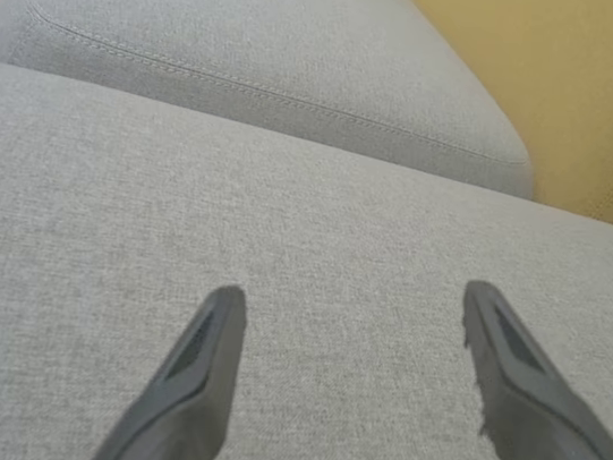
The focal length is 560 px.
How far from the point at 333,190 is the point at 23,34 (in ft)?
0.993

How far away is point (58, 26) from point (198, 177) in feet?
0.866

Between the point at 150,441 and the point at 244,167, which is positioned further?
the point at 244,167

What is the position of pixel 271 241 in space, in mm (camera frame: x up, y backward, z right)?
(-5, -236, -14)

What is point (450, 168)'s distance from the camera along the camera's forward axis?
1.813ft

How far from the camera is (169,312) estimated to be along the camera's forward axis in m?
0.186

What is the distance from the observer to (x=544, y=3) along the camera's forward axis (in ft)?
2.355

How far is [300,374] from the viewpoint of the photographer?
0.183 m

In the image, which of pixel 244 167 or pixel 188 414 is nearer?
pixel 188 414

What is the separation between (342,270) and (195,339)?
0.485 feet

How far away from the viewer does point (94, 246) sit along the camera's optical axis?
19.9cm

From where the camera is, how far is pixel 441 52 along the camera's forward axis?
2.424ft

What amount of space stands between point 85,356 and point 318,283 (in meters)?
0.092

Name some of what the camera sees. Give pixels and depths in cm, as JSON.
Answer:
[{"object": "grey cushion", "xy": [237, 14], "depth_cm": 52.3}]

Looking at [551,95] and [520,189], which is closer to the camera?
[520,189]

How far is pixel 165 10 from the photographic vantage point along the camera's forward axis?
48.4cm

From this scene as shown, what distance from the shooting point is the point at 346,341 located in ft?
0.662

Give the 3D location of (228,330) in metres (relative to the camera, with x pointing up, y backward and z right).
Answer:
(-0.017, -0.094, -0.013)
